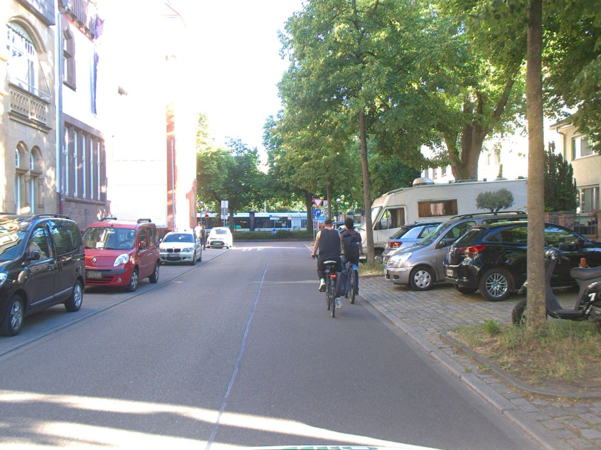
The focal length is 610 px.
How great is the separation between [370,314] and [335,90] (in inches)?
423

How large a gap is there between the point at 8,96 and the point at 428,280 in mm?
10896

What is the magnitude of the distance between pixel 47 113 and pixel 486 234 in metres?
14.6

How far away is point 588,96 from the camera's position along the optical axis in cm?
660

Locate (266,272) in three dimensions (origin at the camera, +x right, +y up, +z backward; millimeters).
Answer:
(-1263, -1663, -22434)

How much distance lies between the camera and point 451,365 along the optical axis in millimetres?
7003

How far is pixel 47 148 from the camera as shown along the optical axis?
19.7 metres

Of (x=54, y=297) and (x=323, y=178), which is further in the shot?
(x=323, y=178)

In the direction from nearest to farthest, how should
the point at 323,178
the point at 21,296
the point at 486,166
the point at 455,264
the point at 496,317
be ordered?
the point at 21,296 < the point at 496,317 < the point at 455,264 < the point at 323,178 < the point at 486,166

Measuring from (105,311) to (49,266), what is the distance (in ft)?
7.66

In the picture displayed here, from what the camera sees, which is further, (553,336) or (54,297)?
(54,297)

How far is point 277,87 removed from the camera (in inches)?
757

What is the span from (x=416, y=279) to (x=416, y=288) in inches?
9.3

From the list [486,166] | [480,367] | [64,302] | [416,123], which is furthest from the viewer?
[486,166]

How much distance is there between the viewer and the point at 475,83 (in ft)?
60.0

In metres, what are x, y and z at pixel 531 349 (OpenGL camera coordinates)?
(2.59, -1.33, -6.83)

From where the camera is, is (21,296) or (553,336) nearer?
(553,336)

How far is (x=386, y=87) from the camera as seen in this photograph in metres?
17.9

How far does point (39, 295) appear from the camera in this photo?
9.90 meters

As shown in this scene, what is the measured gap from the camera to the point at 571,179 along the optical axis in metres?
28.7

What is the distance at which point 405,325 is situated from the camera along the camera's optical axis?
32.6 ft

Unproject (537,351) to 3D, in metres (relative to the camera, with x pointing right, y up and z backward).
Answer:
(2.63, -1.35, -6.76)

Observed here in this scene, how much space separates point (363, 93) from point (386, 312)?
7523mm
